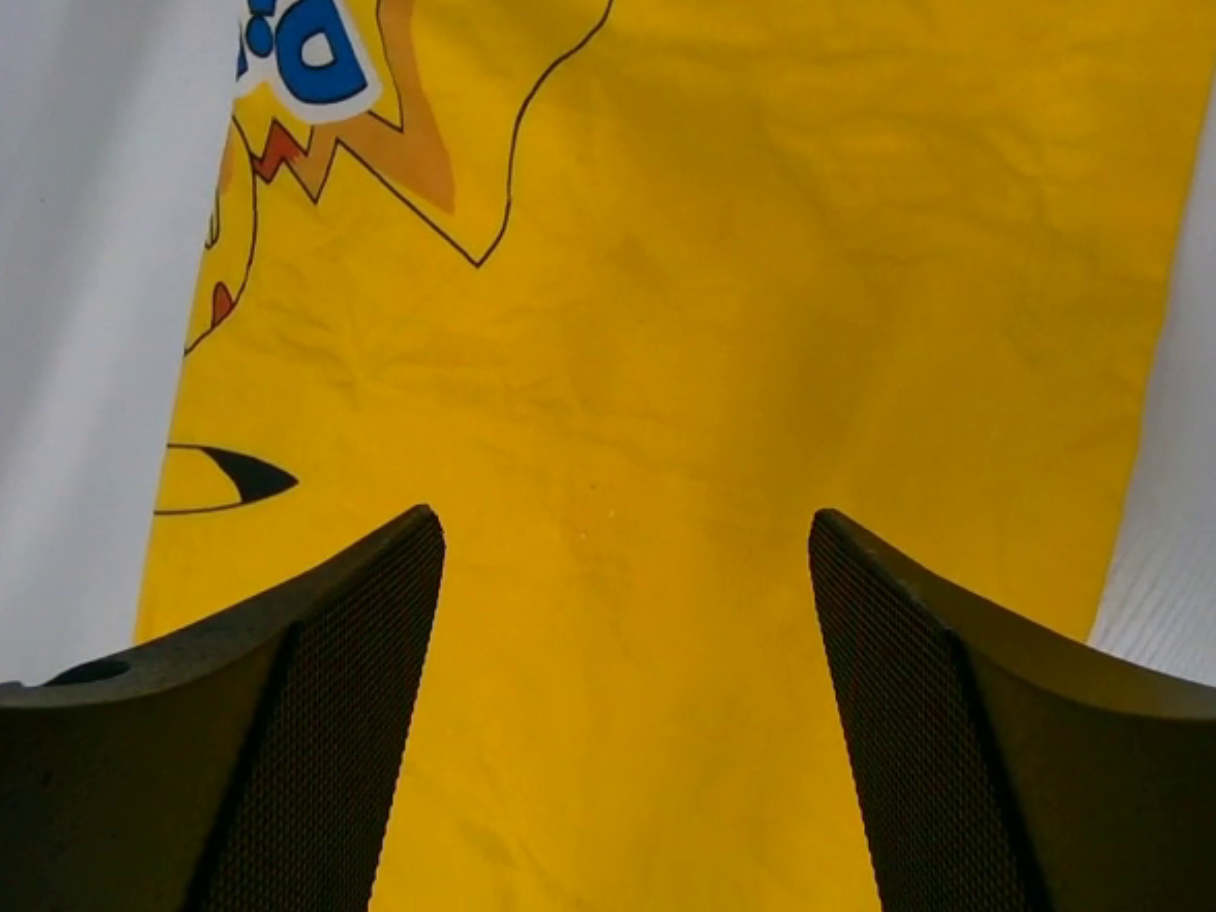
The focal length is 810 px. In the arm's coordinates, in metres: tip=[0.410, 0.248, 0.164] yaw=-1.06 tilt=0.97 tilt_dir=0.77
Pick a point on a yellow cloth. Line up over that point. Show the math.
Yellow cloth: at (836, 203)
Going straight down, the gripper lands at: (767, 501)
Offset right in the image ≈ 0.025 m
Offset up in the image ≈ 0.100 m
Image right, in the arm's axes = (cos(yaw), sin(yaw)) = (cos(-1.06), sin(-1.06)) = (0.489, -0.872)
Image up, in the arm's axes = (-sin(yaw), cos(yaw)) = (0.872, 0.489)
Move = offset right × image right + offset up × image up = 0.025 × (0.489, -0.872) + 0.100 × (0.872, 0.489) = (0.099, 0.027) m
Goal = tip + move = (0.410, 0.248) + (0.099, 0.027) = (0.509, 0.275) m
Length of the move = √(0.099² + 0.027²) = 0.103 m
Already lined up (within 0.02 m)? 0.103 ≥ 0.02, so no
